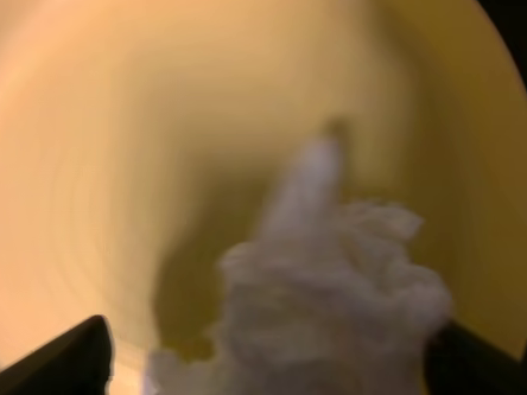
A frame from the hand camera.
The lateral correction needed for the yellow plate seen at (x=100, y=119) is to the left.
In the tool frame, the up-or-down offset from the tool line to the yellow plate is 1.8 inches up.
